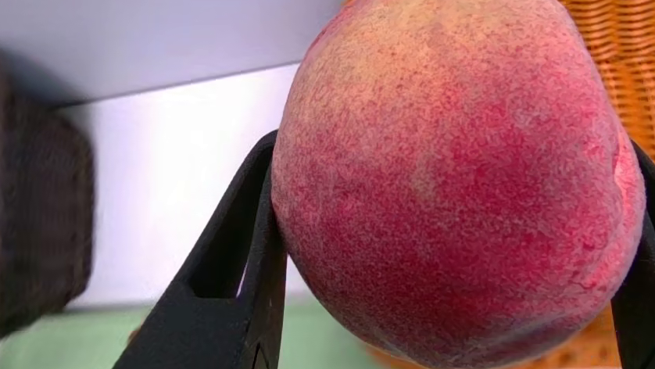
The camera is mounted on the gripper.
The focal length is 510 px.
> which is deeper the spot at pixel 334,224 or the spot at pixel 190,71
spot at pixel 190,71
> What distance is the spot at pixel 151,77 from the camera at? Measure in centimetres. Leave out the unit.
39.7
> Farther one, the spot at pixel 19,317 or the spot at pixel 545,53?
spot at pixel 19,317
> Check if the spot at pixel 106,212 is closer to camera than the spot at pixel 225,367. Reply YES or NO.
NO
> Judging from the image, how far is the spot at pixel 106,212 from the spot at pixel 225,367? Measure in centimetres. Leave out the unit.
36.9
